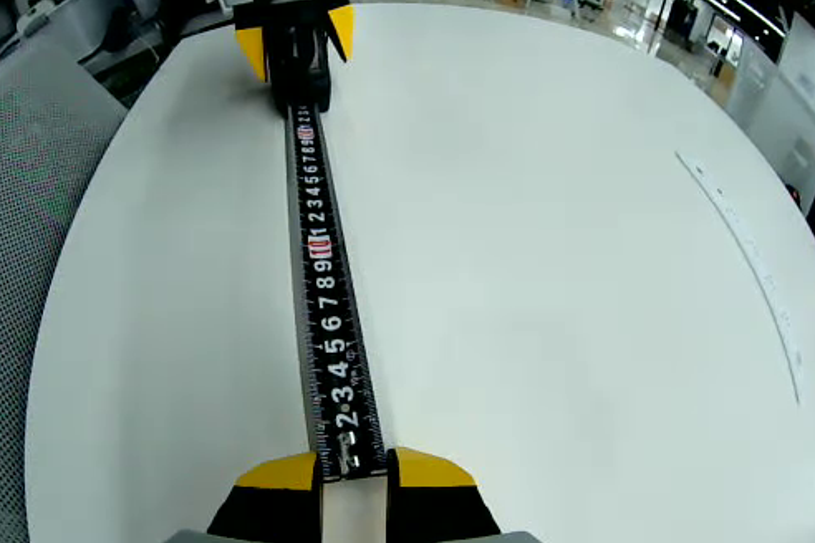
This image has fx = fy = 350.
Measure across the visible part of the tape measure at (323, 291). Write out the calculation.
Physical size ≈ 2.5 cm
Endpoints: (296, 297), (351, 286)
Apparent size = √((351 - 296)² + (297 - 286)²) = 56 px
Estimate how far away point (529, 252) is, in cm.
16.7
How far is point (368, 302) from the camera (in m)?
0.159
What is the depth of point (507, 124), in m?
0.227
